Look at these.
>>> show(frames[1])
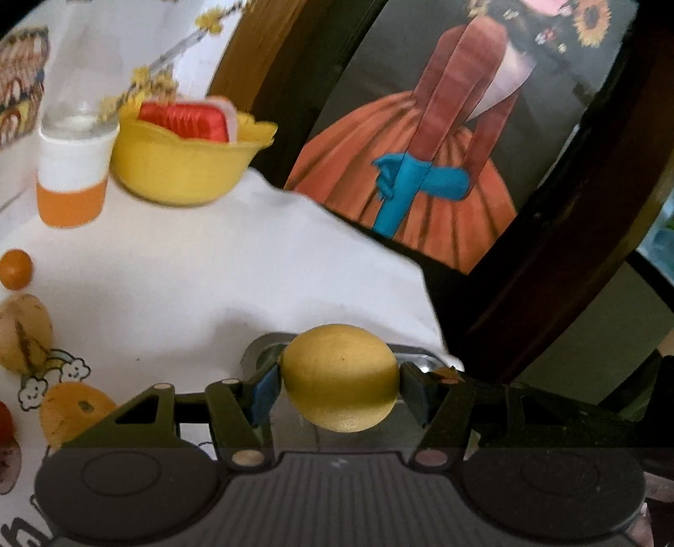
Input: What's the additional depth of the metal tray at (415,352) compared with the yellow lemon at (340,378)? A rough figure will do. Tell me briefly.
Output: By about 6 in.
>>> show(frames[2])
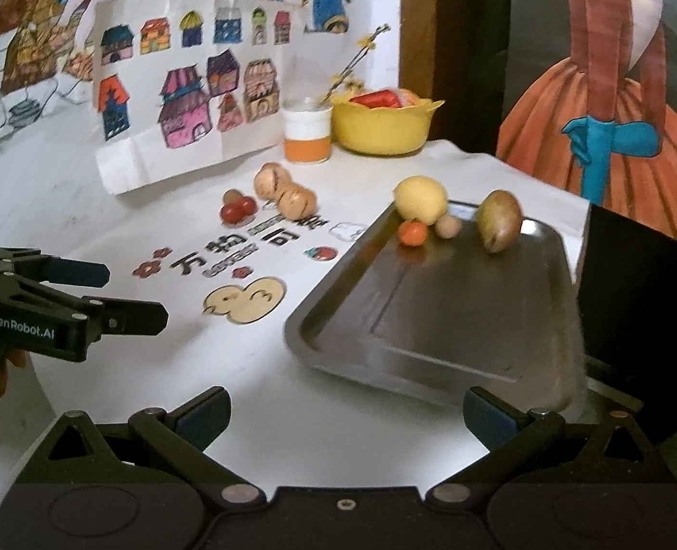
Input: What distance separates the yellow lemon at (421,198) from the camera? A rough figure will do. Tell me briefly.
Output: 15 in or so.
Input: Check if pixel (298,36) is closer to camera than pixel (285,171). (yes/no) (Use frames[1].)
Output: yes
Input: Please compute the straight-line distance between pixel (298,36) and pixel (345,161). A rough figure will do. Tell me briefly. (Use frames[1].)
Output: That's roughly 13 in.
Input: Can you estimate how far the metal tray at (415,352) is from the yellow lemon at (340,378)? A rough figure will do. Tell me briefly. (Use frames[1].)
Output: They're about 7 in apart.
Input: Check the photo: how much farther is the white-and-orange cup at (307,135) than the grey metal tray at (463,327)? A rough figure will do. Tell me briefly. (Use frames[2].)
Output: Close to 12 in.
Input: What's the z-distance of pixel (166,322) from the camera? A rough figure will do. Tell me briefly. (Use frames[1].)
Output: Looks like 8 in.
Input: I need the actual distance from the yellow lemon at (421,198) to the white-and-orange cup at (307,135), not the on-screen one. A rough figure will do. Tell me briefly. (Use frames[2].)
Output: About 11 in, straight-line.
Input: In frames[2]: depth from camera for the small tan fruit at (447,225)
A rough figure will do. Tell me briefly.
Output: Somewhere near 14 in.
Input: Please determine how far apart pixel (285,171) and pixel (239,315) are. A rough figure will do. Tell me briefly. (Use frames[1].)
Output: Looks like 21 in.
